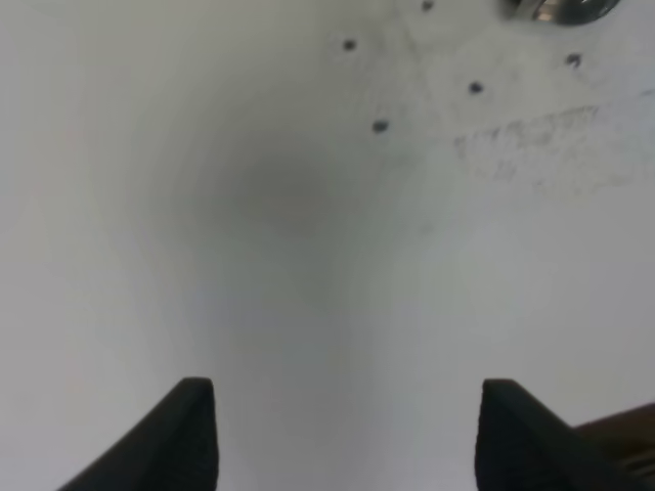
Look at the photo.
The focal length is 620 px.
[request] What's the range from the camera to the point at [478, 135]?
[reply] 418 millimeters.
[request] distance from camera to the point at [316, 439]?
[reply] 383 millimeters.
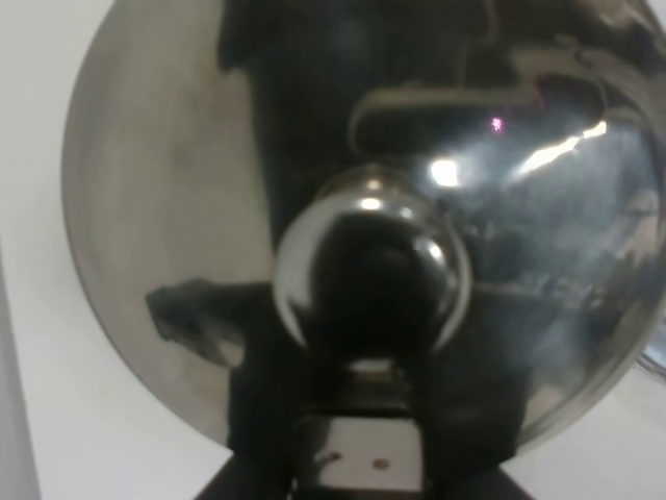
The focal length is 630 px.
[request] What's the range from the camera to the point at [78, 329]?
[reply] 270 millimeters.
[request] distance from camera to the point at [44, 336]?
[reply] 280 millimeters.
